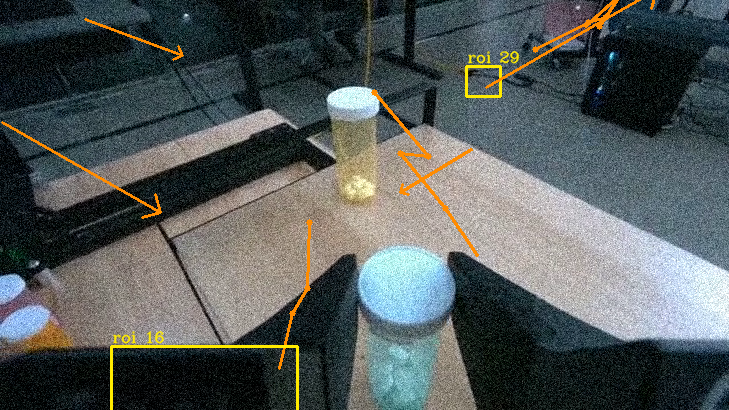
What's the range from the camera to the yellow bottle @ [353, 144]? Approximately 0.6ft.
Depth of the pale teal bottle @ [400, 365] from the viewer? Approximately 0.3ft.
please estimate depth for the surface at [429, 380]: Approximately 0.4ft.
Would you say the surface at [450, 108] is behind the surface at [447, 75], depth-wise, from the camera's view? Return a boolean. False
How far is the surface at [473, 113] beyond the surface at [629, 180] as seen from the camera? Approximately 2.0ft.
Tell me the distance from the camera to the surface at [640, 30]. Approximately 7.2ft.
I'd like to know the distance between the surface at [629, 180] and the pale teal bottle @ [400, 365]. Approximately 7.1ft.
